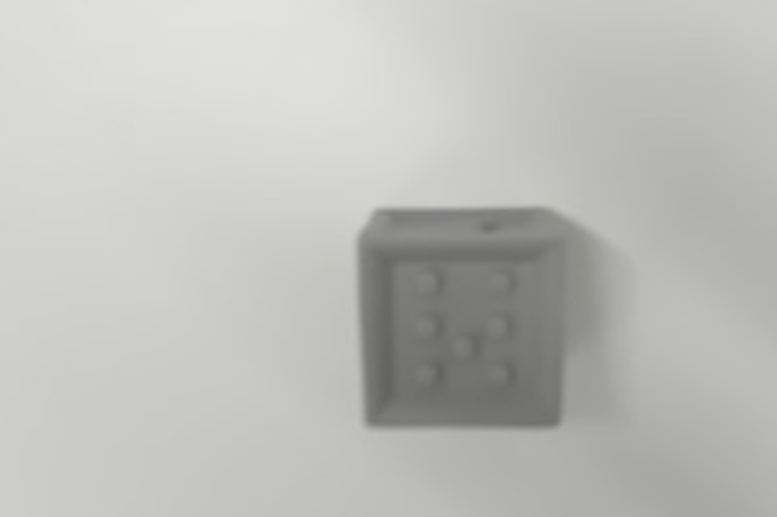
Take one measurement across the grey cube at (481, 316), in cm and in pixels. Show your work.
Actual size: about 5.3 cm
Endpoints: (363, 316), (562, 316)
Apparent size = 562 - 363 = 199 px
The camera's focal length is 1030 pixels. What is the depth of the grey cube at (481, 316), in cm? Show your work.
Depth = focal length * actual size / apparent size = 1030 * 5.3 / 199 = 27.4 cm
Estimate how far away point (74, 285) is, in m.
0.325
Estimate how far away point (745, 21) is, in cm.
30.2
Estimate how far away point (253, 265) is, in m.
0.323
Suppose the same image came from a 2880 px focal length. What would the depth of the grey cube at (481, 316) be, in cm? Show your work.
Depth = focal length * actual size / apparent size = 2880 * 5.3 / 199 = 76.7 cm
